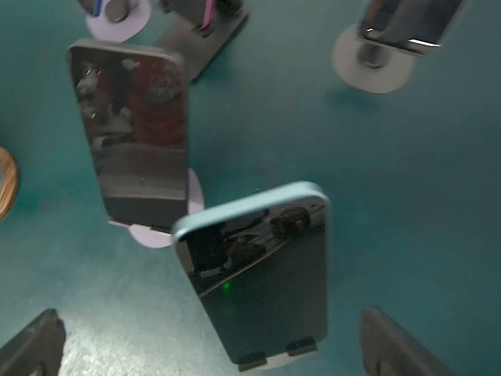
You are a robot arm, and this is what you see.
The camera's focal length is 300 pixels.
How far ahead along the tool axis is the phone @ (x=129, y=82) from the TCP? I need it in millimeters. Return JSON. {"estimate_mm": 115}
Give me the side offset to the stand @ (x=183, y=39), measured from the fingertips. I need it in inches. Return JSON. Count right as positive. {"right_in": -1.1}
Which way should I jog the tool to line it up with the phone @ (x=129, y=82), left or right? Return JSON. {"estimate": "left"}
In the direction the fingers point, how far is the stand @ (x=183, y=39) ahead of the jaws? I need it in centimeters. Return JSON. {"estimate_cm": 32.9}
